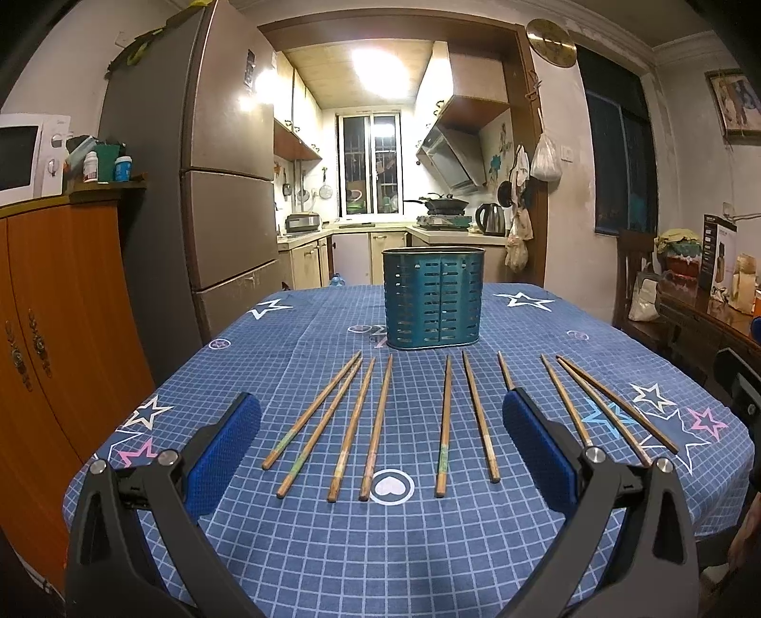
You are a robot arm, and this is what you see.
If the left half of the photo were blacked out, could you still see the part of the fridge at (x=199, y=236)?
No
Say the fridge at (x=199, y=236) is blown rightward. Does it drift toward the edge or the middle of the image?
The middle
